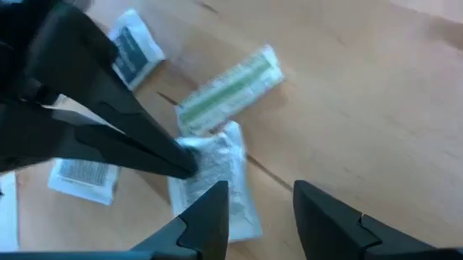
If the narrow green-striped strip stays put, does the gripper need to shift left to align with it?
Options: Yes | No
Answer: Yes
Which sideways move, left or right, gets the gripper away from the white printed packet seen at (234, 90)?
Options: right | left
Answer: right
